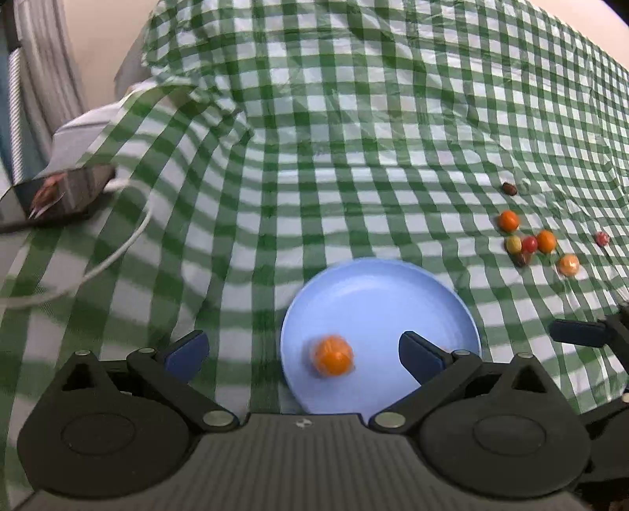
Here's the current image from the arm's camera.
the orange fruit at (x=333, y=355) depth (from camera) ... 237 mm
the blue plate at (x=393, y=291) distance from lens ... 313 mm
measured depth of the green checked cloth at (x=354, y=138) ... 504 mm
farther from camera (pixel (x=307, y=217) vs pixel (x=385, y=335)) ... pixel (x=307, y=217)
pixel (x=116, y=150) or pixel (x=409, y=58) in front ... pixel (x=116, y=150)
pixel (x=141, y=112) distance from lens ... 305 mm
